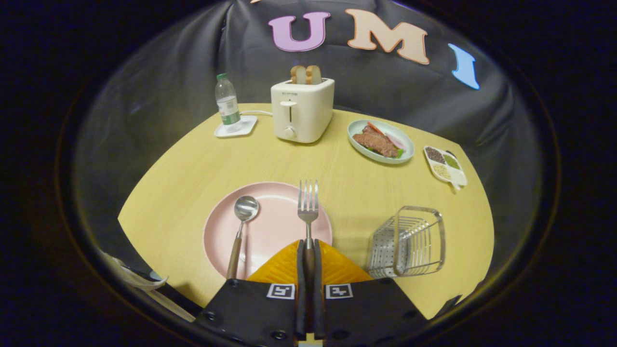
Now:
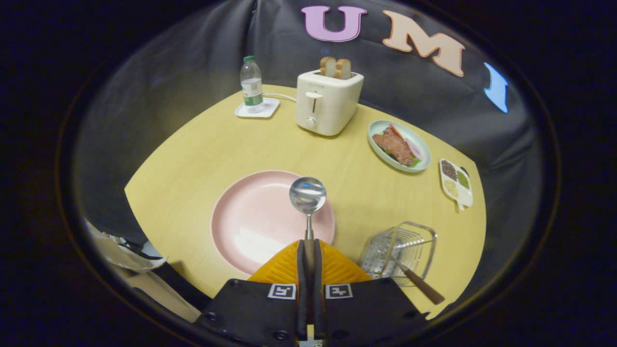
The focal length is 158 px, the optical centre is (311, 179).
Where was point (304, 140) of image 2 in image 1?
[286, 150]
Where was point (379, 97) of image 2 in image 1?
[353, 100]
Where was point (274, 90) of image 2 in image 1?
[251, 107]
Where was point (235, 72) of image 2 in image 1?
[210, 92]
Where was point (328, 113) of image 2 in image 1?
[305, 119]
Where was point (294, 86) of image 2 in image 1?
[269, 100]
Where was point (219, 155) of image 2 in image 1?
[204, 175]
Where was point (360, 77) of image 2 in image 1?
[331, 81]
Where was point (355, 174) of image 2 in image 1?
[343, 175]
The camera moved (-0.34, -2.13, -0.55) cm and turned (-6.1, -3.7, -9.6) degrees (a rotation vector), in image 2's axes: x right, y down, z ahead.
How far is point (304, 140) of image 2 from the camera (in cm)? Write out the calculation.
In image 1: (286, 150)
Lens distortion: too large to triangulate
Depth ≈ 38.9 cm
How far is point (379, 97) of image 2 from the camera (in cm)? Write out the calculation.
In image 1: (353, 100)
Lens distortion: too large to triangulate
Depth ≈ 55.0 cm
